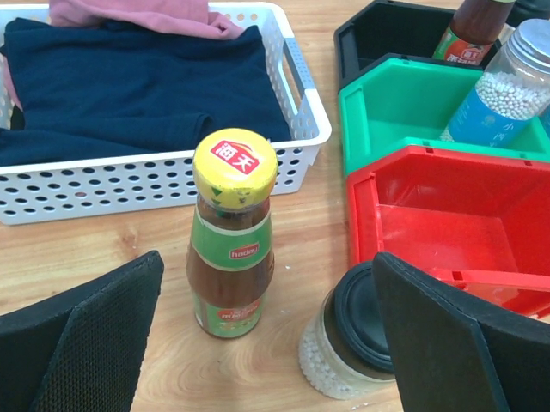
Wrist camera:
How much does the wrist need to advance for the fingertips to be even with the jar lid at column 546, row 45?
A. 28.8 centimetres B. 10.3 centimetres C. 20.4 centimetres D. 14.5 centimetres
C
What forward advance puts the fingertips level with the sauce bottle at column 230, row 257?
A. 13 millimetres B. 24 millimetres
A
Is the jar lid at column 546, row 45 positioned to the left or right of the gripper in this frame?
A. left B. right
B
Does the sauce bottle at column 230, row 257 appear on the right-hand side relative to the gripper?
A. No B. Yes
A
